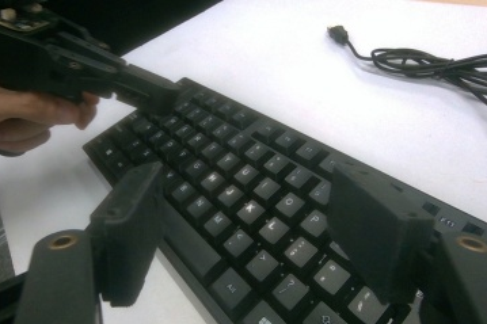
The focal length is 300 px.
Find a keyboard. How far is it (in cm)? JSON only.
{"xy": [250, 250], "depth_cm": 16.3}
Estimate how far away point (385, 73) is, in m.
0.271
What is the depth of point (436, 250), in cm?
6.5
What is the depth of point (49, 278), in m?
0.054
